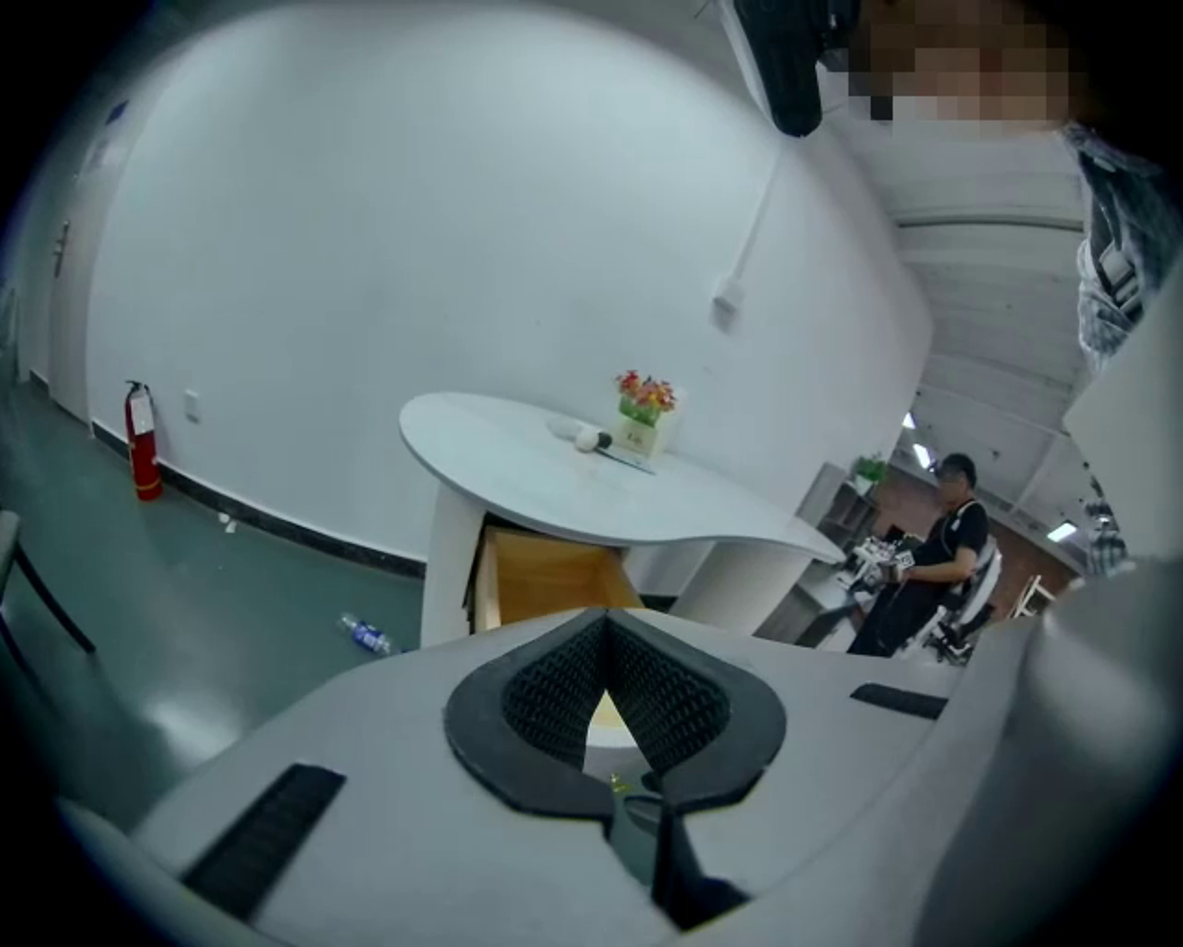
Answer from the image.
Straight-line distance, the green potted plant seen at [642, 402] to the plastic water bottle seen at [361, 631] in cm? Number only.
98.7

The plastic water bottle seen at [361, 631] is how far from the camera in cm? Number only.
59.0

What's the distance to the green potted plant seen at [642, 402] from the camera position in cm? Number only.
62.0

